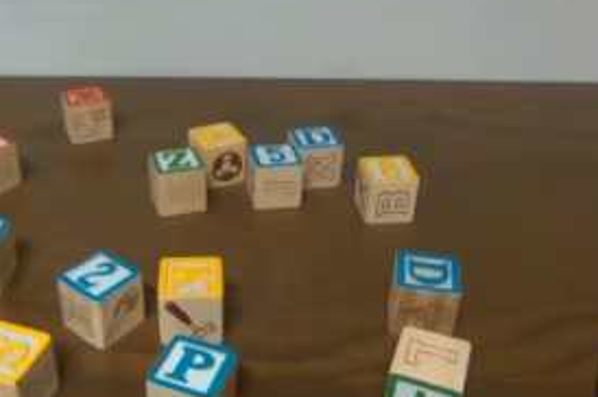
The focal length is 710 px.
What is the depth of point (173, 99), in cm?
58.8
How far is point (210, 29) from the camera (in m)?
0.605
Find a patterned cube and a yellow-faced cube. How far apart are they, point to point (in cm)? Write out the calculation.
Patterned cube: at (99, 284), depth ≈ 33.4 cm
Yellow-faced cube: at (385, 190), depth ≈ 42.7 cm
Difference across the image ≈ 16.0 cm
Depth difference = 42.7 - 33.4 = 9.3 cm
Straight-line distance = √(difference across the image² + depth difference²) = √(16.0² + 9.3²) = 18.5 cm
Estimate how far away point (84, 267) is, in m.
0.345
